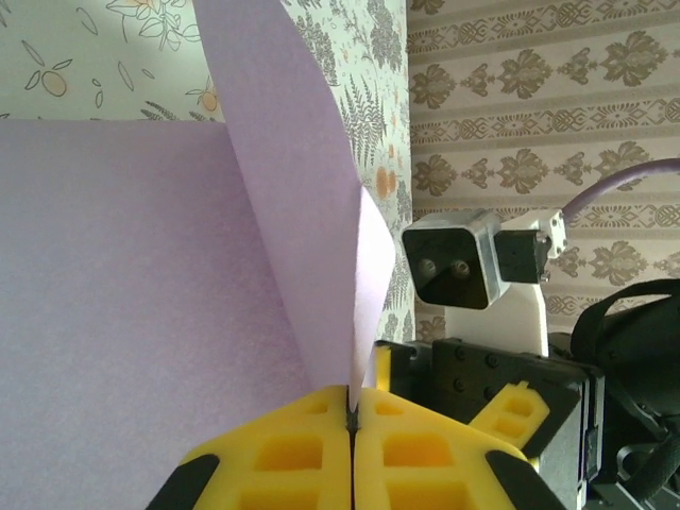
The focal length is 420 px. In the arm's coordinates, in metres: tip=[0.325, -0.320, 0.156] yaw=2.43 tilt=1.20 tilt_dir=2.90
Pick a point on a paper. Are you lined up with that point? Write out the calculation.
Paper: pixel (150, 337)
Spot straight below the gripper: (76, 363)
Gap right in the picture ≈ 0.014 m
Gap up in the picture ≈ 0.007 m
Picture right, in the arm's axes = (cos(yaw), sin(yaw)) = (cos(2.43), sin(2.43)) = (-0.757, 0.653)
Picture up, in the arm's axes = (-sin(yaw), cos(yaw)) = (-0.653, -0.757)
Move = gap right × picture right + gap up × picture up = 0.014 × (-0.757, 0.653) + 0.007 × (-0.653, -0.757) = (-0.015, 0.004) m
New position = tip + move = (0.325, -0.320) + (-0.015, 0.004) = (0.310, -0.316) m
Length of the move = √((-0.015)² + 0.004²) = 0.016 m
Lined up (within 0.02 m)? 0.016 < 0.02, so yes
